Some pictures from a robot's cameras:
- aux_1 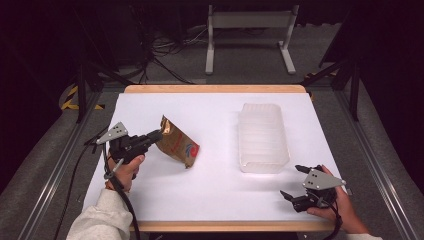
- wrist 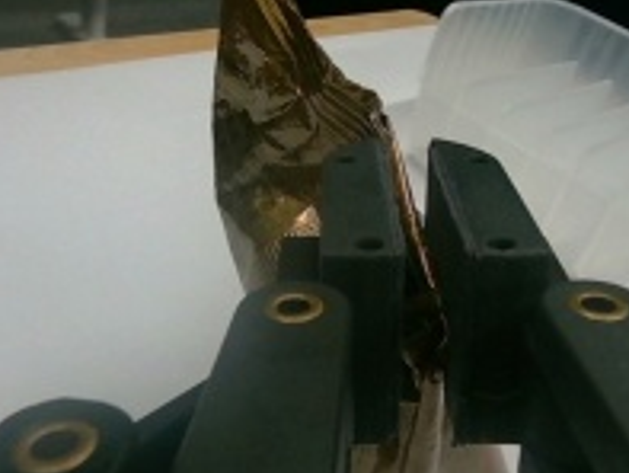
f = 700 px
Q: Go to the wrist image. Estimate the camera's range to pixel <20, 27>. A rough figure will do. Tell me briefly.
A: Depth: 186 centimeters.
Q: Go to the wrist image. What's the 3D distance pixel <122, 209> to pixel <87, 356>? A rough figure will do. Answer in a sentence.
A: It's about 9 centimeters.
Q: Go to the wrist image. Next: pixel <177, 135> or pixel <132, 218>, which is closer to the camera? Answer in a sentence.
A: The nearer one is pixel <132, 218>.
